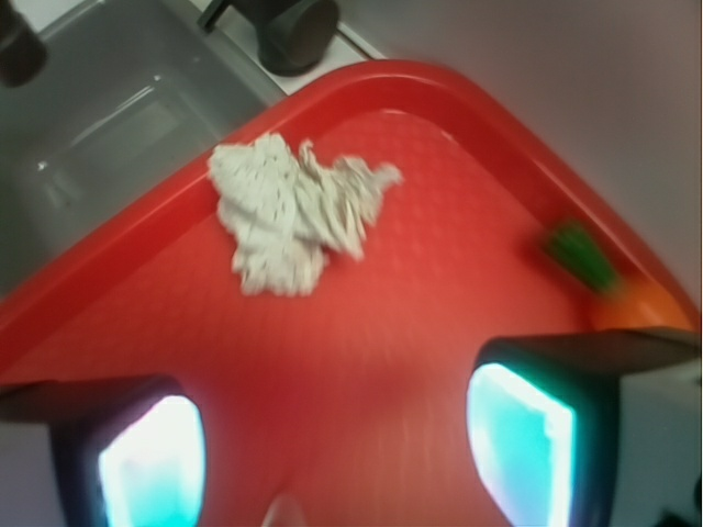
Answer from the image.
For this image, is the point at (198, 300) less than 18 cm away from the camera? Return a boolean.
true
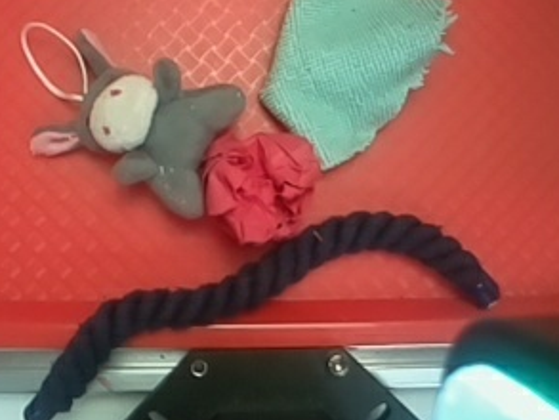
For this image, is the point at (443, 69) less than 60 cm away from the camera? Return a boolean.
true
